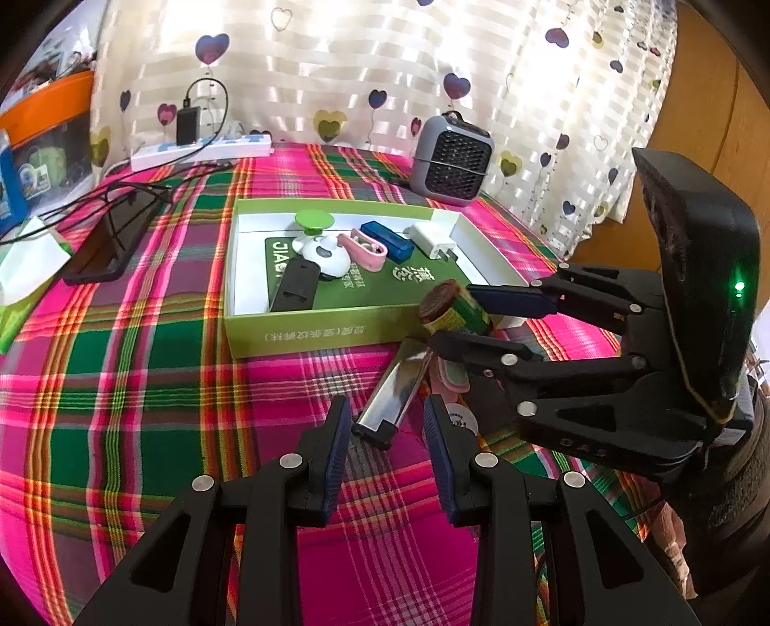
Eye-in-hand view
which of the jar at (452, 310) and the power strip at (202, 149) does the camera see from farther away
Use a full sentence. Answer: In this photo, of the jar at (452, 310) and the power strip at (202, 149), the more distant one is the power strip.
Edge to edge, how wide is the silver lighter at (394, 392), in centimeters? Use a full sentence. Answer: From the image, the width of the silver lighter at (394, 392) is estimated at 2.2 centimeters.
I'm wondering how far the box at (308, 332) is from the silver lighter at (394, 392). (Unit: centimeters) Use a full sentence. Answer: The Euclidean distance from the silver lighter at (394, 392) to the box at (308, 332) measures 5.9 centimeters.
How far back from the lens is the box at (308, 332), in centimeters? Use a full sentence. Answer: The range from the camera to the box at (308, 332) is 16.2 centimeters.
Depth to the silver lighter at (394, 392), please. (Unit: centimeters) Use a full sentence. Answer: In this image, the depth of the silver lighter at (394, 392) is roughly 16.5 centimeters.
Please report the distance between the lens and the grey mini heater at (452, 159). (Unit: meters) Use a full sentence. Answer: The distance between the lens and the grey mini heater at (452, 159) is 0.363 meters.
